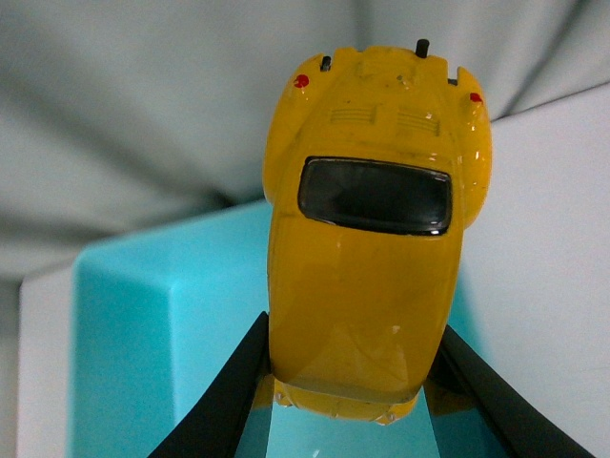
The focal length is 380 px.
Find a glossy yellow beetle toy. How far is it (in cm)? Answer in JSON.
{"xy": [377, 166], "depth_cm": 6.8}
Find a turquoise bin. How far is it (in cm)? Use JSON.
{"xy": [168, 298], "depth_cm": 33.6}
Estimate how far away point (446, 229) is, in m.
0.067
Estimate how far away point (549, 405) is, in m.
0.258
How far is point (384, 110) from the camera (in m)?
0.072
